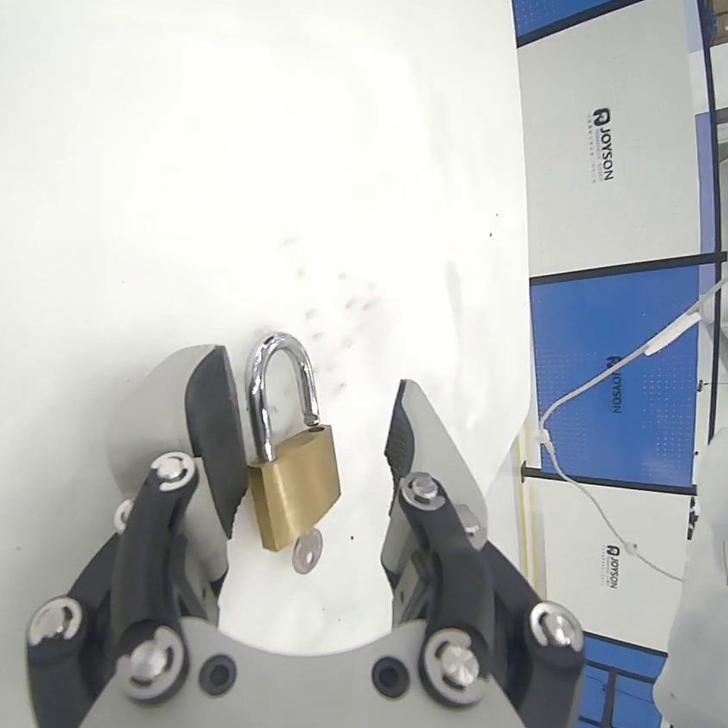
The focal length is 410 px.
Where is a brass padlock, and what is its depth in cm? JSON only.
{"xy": [295, 475], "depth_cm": 14.7}
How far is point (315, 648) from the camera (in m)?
0.197
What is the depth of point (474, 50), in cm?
32.6
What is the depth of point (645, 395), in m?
2.575
